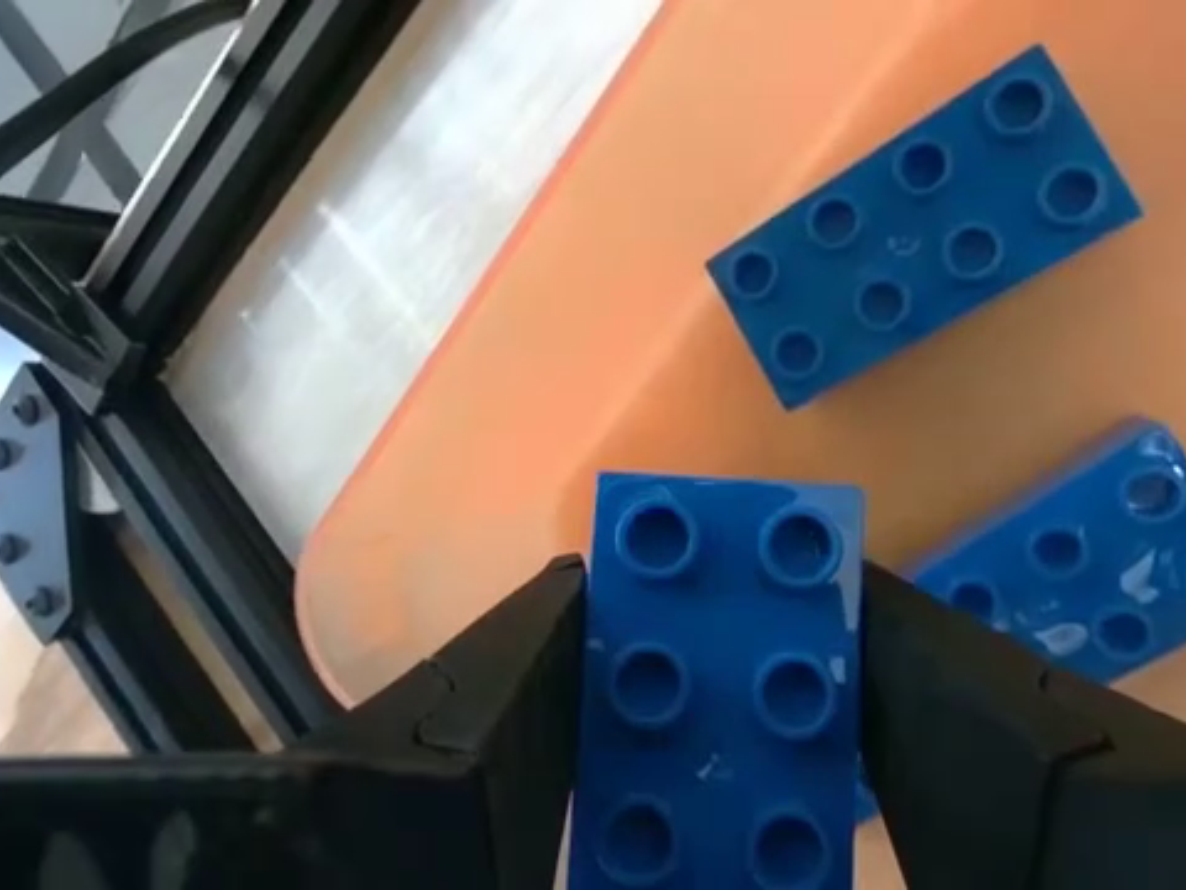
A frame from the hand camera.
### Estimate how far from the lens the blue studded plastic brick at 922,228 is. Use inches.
I'd estimate 5 inches.

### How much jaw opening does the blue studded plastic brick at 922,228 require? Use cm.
I'd estimate 3 centimetres.

